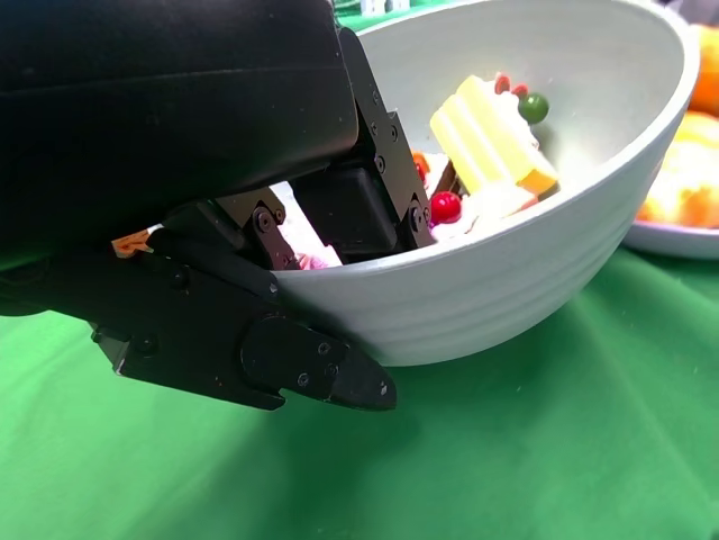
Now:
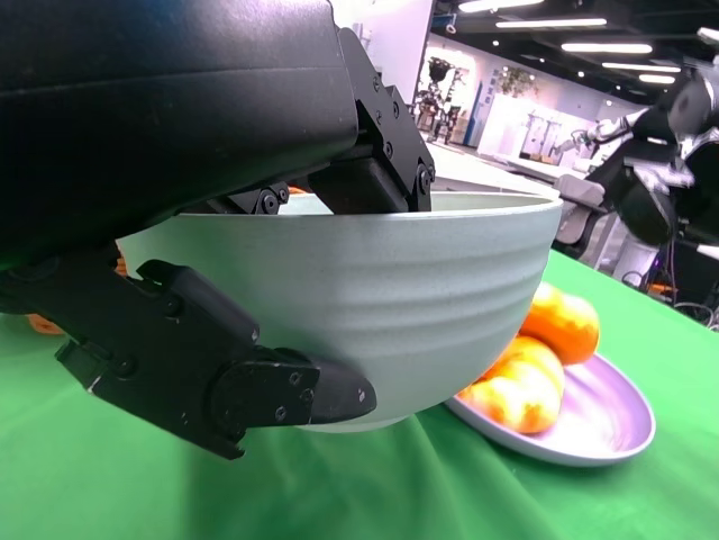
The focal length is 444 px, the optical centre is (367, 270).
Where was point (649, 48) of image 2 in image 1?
out of view
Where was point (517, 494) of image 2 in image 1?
[689, 303]
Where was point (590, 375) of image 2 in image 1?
out of view
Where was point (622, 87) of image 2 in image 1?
out of view
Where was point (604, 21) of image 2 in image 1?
out of view
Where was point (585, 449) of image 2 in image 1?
out of view
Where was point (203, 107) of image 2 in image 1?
on the gripper
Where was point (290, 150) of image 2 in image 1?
on the gripper
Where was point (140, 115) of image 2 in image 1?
on the gripper
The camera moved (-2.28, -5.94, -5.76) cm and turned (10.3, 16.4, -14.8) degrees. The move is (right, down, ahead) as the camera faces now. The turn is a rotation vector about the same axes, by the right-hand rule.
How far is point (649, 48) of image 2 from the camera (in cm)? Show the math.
In image 1: out of view, so can't triangulate
Depth by eye ≈ 549.4 cm
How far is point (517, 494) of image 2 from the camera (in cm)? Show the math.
In image 1: (689, 303)
Lens distortion: small
With the camera's turn undone = (689, 303) rotated by (-10.3, -16.4, 14.8) degrees = (509, 433)
Shift in y = 433 - 494 = -61 px
Pixels from centre = 433 - 270 = 163 px
Depth = (focal length * move down - pixels from centre * move ahead) / shift = (444 * (-5.94) - 163 * (-5.76)) / (-61) = (-2637.36 - (-938.88)) / (-61) = -1698.48 / (-61) = 27.8 cm
